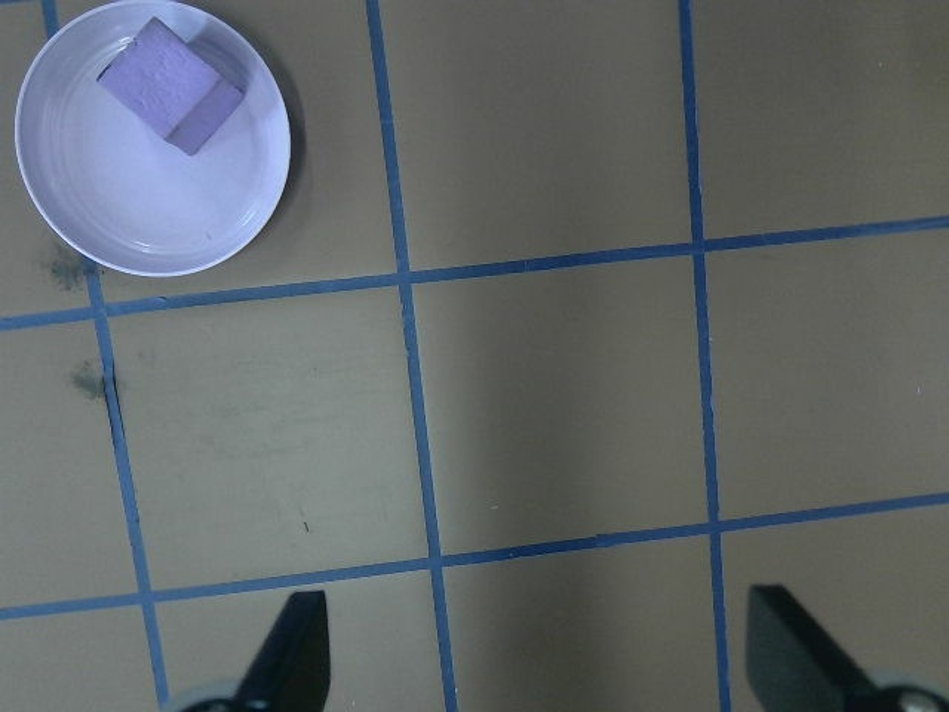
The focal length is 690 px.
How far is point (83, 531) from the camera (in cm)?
55.4
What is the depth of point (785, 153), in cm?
55.3
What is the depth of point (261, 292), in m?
0.542
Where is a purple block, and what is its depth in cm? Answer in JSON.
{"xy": [175, 92], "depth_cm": 46.6}
